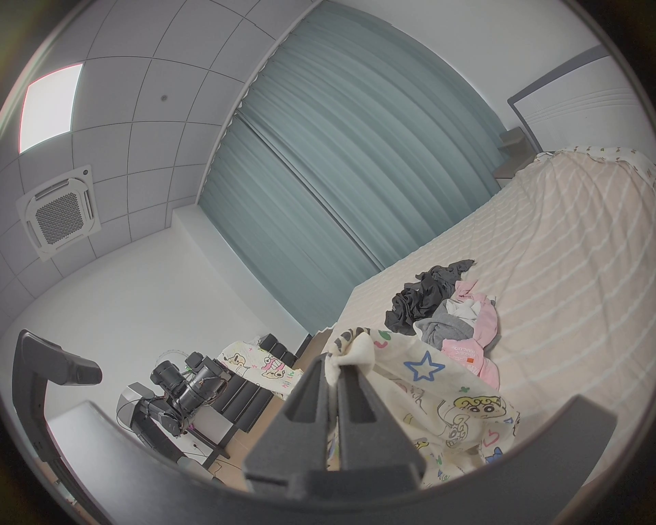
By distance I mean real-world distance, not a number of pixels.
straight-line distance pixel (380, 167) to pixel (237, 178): 5.7 ft
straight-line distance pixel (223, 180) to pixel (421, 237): 8.3 ft
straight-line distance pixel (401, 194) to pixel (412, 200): 0.3 ft
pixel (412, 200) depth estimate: 4.6 ft
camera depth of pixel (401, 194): 4.6 ft
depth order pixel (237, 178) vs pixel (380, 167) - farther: Pixel (237, 178)
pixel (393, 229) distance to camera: 5.1 ft
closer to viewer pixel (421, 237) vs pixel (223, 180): Pixel (421, 237)
